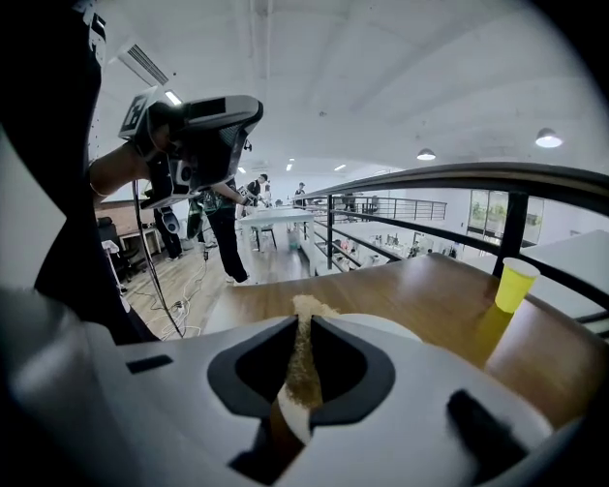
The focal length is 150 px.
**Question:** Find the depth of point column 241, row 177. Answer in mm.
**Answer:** Approximately 6268 mm

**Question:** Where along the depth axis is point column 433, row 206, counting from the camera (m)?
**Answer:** Approximately 5.28 m

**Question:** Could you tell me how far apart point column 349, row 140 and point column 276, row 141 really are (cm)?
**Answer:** Approximately 218 cm

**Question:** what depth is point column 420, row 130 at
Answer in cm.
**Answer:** Approximately 337 cm

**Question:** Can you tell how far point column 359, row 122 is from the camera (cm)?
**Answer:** Approximately 348 cm

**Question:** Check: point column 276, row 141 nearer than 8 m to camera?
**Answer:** Yes

